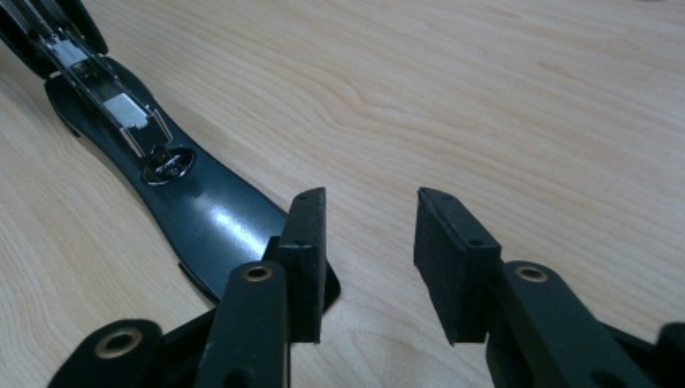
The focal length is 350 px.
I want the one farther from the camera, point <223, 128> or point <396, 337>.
Point <223, 128>
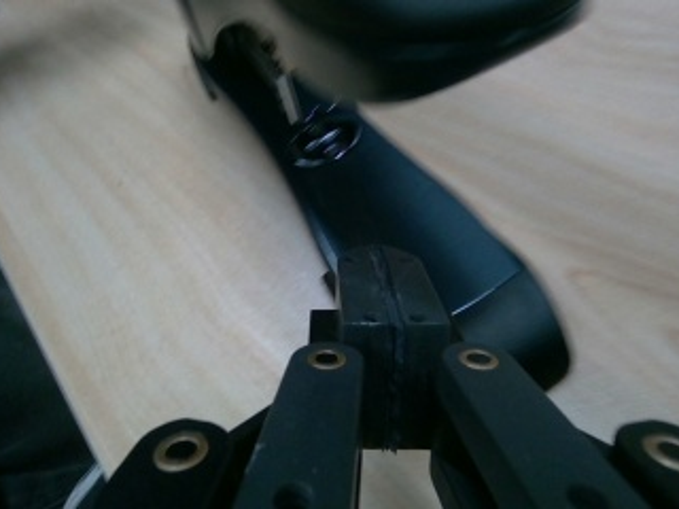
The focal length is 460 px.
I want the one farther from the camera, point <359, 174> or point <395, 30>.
Point <359, 174>
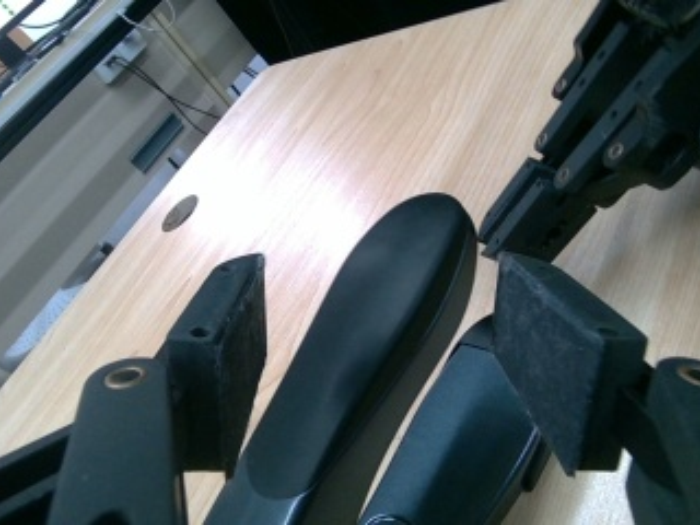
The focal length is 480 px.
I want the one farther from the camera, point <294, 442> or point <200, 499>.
Point <200, 499>
